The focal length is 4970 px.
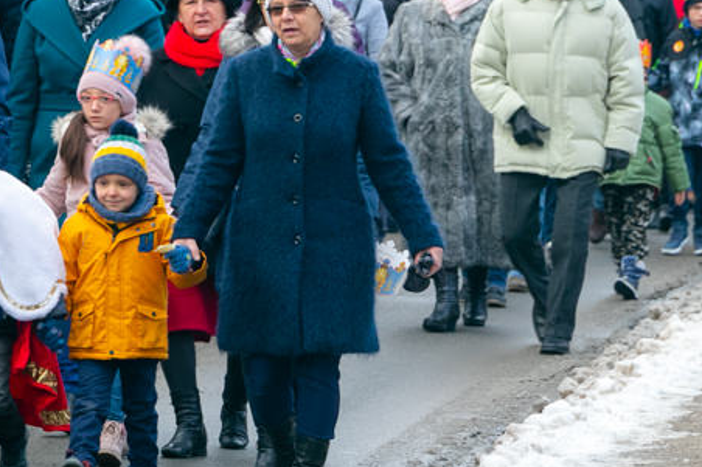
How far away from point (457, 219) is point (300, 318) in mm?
9502

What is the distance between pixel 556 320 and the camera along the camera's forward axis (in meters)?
24.6

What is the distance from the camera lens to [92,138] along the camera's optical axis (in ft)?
62.1

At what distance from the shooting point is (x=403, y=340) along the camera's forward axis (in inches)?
1011

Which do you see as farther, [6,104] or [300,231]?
[6,104]

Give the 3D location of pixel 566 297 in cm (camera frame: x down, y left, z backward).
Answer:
(32, -106, -2464)

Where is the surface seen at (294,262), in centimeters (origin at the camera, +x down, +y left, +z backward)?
(10, 19, -1699)

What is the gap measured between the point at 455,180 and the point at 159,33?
577 centimetres

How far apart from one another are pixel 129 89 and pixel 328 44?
1.93 metres

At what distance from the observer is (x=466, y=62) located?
26525 millimetres

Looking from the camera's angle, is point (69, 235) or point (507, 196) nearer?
point (69, 235)

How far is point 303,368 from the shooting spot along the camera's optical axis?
17.2 m

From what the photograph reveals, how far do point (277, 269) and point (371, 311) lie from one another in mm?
392

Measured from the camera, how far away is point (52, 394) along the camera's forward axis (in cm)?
1769

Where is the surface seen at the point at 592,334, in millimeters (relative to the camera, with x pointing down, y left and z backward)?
(527, -1260, -25973)

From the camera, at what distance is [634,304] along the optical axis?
92.8ft

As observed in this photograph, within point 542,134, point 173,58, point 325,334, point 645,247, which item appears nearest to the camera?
point 325,334

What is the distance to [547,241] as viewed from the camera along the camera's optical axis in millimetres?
31203

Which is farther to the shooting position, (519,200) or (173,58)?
(519,200)

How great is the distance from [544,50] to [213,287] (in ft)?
20.0

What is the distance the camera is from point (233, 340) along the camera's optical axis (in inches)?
674

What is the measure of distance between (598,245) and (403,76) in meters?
7.56

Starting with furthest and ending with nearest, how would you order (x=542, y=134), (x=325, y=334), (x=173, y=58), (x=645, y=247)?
(x=645, y=247)
(x=542, y=134)
(x=173, y=58)
(x=325, y=334)
